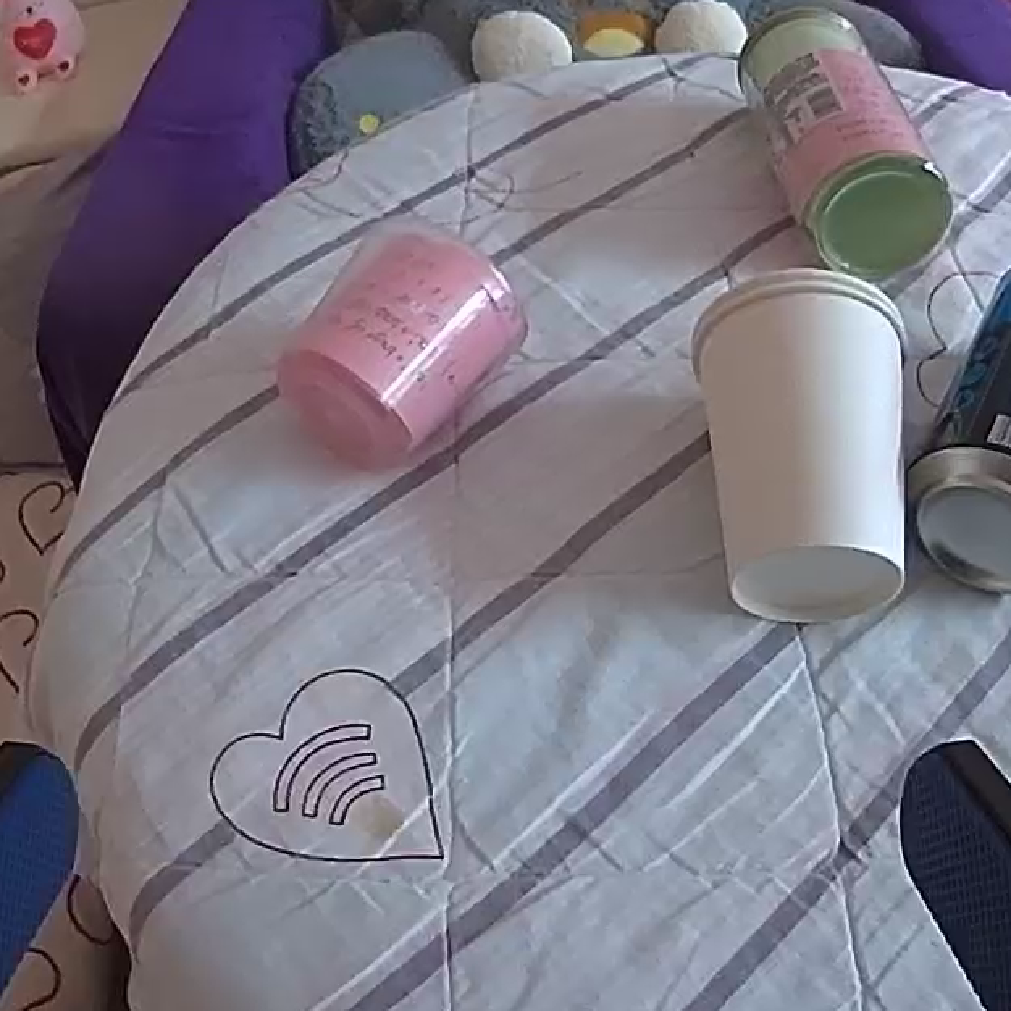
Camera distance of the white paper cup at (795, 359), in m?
0.284 m.
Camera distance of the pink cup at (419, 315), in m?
0.320 m.
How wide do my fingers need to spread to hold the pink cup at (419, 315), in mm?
81 mm.
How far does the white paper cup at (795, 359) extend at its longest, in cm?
10.6 cm.
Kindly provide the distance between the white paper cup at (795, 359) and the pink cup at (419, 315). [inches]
4.7 in.
